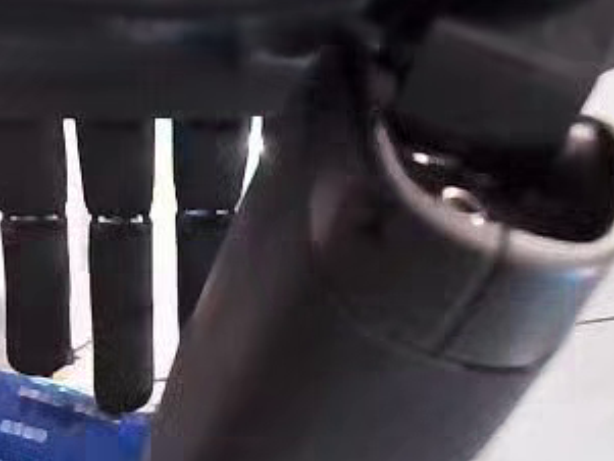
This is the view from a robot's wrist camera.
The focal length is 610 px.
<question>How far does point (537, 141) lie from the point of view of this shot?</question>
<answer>5.6 centimetres.</answer>
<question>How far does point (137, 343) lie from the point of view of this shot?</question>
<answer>14.3 centimetres.</answer>
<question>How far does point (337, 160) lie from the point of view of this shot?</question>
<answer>5.5 centimetres.</answer>
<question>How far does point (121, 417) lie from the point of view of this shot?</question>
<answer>14.4 centimetres.</answer>
